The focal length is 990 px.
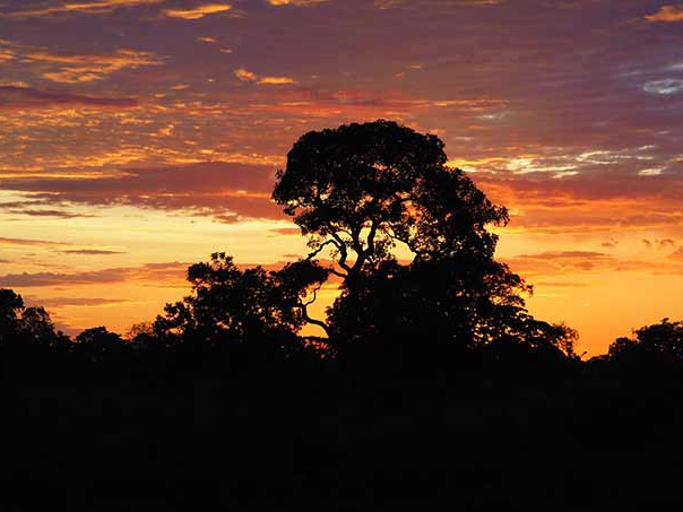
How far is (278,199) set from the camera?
4978 cm

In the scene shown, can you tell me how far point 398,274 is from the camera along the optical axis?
157ft

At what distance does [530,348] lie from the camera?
4985 centimetres

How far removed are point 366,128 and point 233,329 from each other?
1312cm

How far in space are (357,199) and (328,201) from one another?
1.49 meters

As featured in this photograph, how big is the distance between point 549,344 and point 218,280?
58.5 feet

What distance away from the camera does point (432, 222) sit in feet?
162

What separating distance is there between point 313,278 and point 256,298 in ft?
13.0

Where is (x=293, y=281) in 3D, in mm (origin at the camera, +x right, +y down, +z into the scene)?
(-2446, 1323, 50278)

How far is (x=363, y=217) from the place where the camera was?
4860cm

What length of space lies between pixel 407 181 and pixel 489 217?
4.55m

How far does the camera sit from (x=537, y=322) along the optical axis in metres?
51.2

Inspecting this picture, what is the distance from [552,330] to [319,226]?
13374 millimetres

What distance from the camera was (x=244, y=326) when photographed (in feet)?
171

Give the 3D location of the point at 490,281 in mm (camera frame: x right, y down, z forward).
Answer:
(7562, 1323, 50259)

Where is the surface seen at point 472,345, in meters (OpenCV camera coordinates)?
(6.42, 4.39, 48.57)

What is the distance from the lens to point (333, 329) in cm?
4884

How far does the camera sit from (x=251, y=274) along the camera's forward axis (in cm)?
5262
